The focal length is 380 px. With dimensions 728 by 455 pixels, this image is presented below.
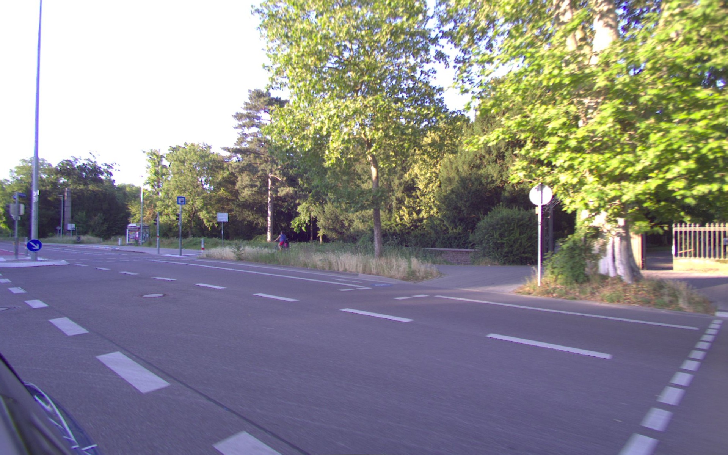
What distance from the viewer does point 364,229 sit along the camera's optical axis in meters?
40.9

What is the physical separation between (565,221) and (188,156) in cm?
5721

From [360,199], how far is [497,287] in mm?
6681

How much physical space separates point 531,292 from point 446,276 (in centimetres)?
442

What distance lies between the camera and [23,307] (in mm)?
7611

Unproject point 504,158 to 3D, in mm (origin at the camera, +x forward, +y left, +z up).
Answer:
(28885, -11175, 5017)

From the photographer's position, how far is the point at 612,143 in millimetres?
10828

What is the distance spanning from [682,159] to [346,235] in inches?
1599

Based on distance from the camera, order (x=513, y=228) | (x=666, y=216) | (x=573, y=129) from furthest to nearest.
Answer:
1. (x=513, y=228)
2. (x=666, y=216)
3. (x=573, y=129)

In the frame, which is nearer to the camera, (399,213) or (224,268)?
(224,268)

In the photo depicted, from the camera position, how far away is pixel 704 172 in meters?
8.33

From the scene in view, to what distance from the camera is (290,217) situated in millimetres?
75987

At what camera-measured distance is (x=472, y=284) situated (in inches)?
496

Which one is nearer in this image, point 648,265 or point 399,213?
point 648,265

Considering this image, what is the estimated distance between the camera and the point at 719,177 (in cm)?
787

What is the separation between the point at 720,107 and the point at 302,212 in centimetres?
5859

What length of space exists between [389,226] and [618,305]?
94.4 feet

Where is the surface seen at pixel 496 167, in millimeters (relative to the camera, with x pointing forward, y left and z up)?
(28226, -10323, 4228)

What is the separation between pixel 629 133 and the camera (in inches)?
356

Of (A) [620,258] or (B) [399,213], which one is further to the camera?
(B) [399,213]

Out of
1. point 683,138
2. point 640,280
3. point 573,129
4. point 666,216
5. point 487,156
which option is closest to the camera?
point 683,138

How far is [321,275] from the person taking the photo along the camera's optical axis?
49.8 feet

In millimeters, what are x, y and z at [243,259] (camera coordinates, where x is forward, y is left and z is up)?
(20379, 6155, -1742)
